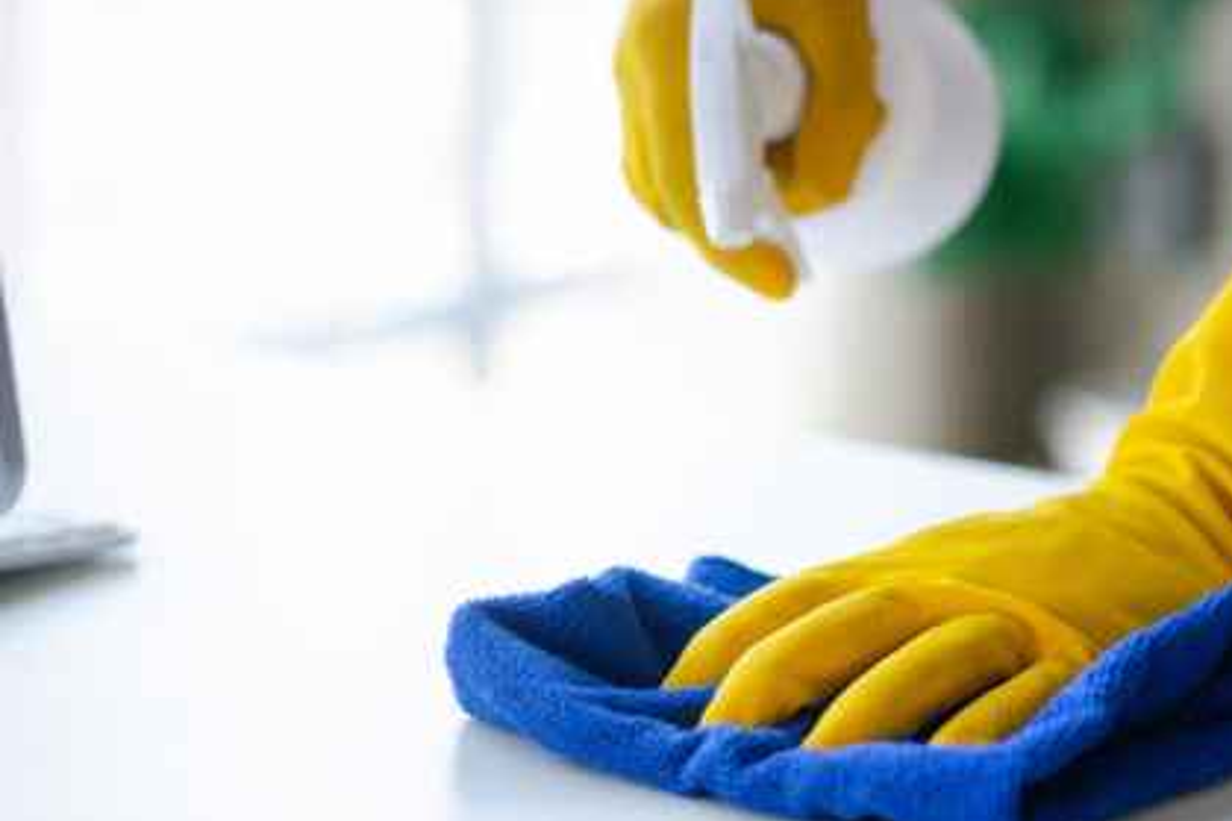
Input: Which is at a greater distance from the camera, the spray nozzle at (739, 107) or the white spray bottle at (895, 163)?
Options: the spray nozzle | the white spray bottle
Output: the white spray bottle
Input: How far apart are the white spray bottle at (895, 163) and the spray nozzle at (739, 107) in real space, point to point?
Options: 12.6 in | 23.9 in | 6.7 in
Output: 6.7 in
